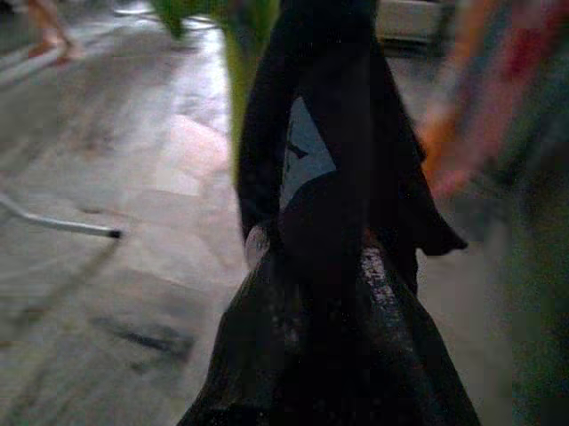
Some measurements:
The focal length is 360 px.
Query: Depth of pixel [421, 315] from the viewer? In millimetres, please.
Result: 62 mm
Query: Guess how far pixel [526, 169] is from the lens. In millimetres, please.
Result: 853 mm
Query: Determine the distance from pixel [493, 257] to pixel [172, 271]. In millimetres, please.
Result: 816 mm
